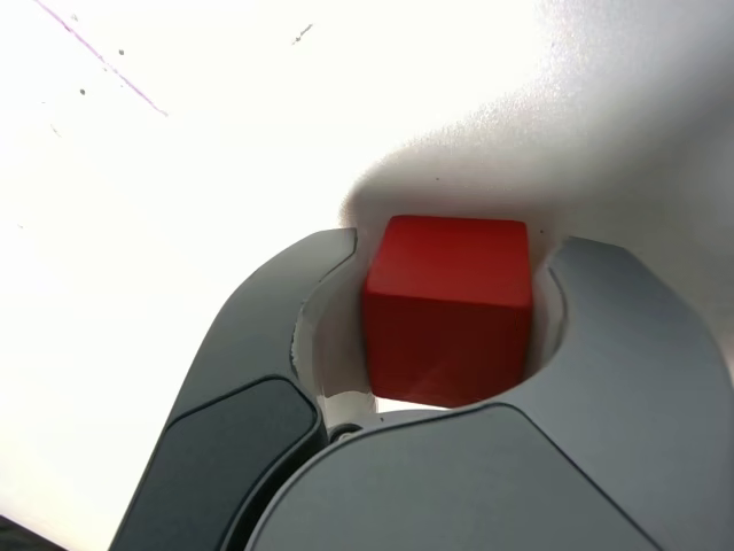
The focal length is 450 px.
| range to the point at (436, 150) | 12 centimetres |
| the point at (138, 220) distance from lens | 17 centimetres |
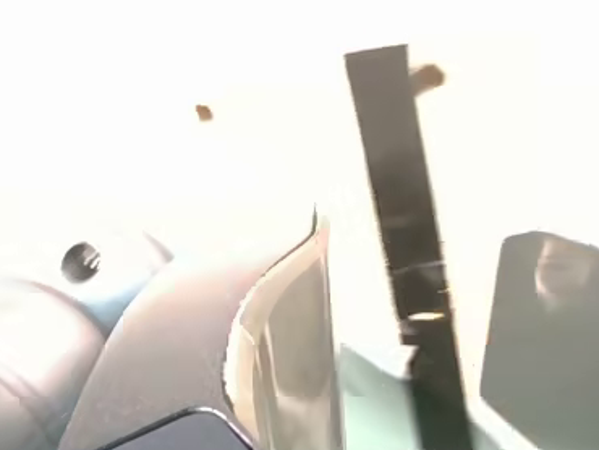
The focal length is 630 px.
| range to the point at (437, 152) | 17 centimetres |
| the point at (473, 399) distance from lens | 20 centimetres |
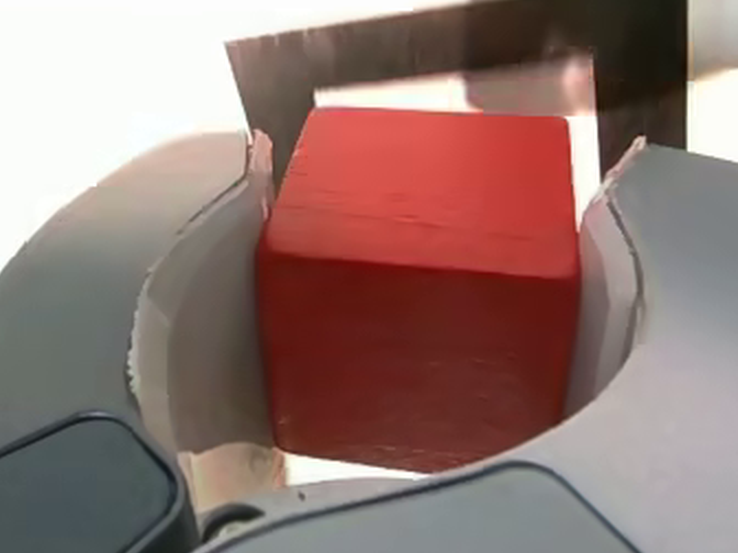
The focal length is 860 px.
| range to the point at (655, 400) | 7 centimetres |
| the point at (701, 18) distance from lens | 18 centimetres |
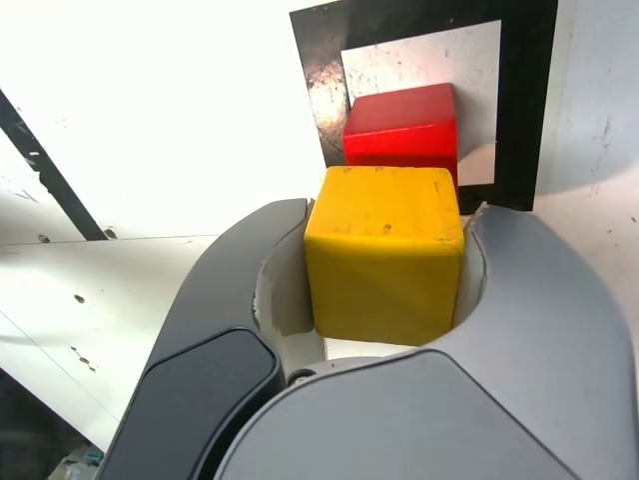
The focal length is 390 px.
| range to the point at (170, 399) | 6 centimetres |
| the point at (422, 164) distance from lens | 14 centimetres |
